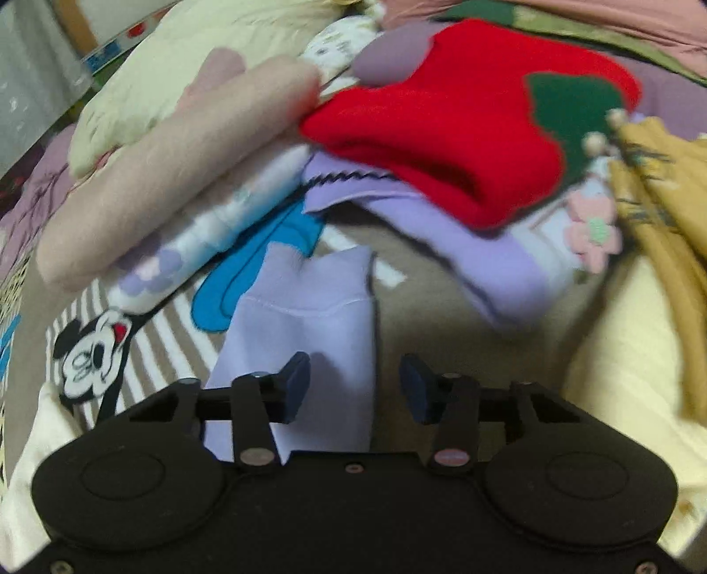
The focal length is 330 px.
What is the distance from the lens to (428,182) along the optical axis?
0.139m

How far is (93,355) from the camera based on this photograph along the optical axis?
0.767ft

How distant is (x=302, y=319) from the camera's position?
177 millimetres

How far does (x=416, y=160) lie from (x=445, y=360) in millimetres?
96

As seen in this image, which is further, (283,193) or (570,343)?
(283,193)

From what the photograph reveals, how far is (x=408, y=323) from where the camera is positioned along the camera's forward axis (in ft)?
0.569

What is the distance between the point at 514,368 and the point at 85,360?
0.354 m

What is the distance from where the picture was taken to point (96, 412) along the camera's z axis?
0.194 meters

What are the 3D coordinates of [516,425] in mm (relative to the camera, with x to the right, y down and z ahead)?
(41, 36, 71)

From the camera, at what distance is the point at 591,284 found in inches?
5.87

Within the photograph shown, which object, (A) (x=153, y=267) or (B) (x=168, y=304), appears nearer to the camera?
(A) (x=153, y=267)

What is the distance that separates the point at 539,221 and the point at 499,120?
1.83 inches

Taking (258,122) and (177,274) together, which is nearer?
(258,122)

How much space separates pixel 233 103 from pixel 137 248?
4.78 inches

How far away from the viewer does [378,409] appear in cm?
15.1

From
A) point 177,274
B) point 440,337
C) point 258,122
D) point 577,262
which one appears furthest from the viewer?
point 177,274

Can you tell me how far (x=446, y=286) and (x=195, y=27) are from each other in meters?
0.644

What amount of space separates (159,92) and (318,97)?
1.456 feet

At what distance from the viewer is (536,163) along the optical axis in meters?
0.102

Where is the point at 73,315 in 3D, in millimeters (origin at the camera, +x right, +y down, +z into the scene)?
(-341, 37, 287)

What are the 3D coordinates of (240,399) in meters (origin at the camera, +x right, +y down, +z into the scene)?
(-0.031, 0.031, 0.082)

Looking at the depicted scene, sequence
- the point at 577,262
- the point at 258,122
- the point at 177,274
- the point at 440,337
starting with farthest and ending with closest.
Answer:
1. the point at 177,274
2. the point at 258,122
3. the point at 440,337
4. the point at 577,262

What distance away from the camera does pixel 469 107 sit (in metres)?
0.122
